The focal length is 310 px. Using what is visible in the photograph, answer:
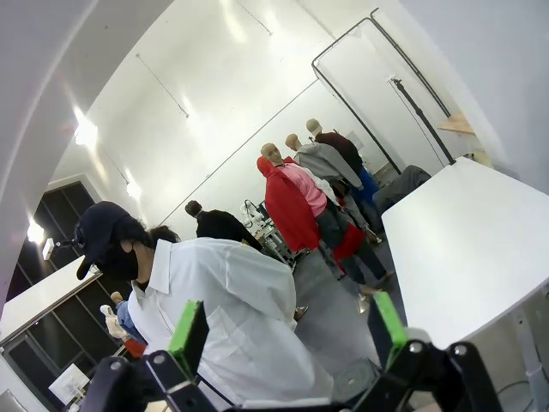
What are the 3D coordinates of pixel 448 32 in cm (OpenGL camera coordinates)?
(70.2, 73.8, -96.1)

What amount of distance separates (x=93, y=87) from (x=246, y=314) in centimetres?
253.5

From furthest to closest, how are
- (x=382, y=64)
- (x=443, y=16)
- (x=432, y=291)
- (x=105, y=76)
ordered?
(x=382, y=64) > (x=105, y=76) > (x=443, y=16) > (x=432, y=291)

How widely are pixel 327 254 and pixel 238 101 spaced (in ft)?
9.227

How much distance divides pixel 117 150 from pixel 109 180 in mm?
657

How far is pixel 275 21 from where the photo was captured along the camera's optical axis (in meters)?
4.070

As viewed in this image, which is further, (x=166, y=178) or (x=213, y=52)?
(x=166, y=178)

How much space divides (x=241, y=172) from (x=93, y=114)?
323.4cm

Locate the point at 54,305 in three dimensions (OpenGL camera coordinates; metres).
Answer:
(-4.487, -1.849, -4.960)

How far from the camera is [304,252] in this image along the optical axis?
474.9 centimetres

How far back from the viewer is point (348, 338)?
7.229ft

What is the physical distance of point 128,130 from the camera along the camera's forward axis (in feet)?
16.484

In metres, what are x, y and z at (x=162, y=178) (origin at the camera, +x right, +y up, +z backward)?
(-1.983, 0.618, -5.173)

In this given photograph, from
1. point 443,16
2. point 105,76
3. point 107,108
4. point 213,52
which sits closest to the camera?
point 443,16

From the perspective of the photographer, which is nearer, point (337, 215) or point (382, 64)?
point (337, 215)

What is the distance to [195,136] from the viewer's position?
485.1 cm

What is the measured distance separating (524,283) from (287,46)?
14.857 ft

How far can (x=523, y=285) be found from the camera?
54.7 centimetres

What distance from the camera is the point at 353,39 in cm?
302.6

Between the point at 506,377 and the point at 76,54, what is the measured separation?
329.2 cm

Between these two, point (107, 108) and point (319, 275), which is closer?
point (319, 275)

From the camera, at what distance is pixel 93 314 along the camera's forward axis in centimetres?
575.4

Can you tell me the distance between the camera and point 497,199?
2.922 feet
